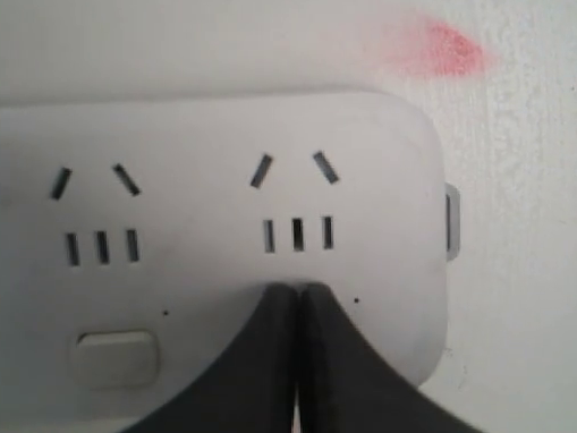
viewer distance to the spot at pixel <204, 331> ... 12.0cm
closer to camera (the spot at pixel <112, 124> vs the spot at pixel <271, 392>) ... the spot at pixel <271, 392>
camera depth of the spot at pixel <322, 271> ... 11.8cm
the spot at pixel <135, 163> distance from viewpoint ... 11.1cm
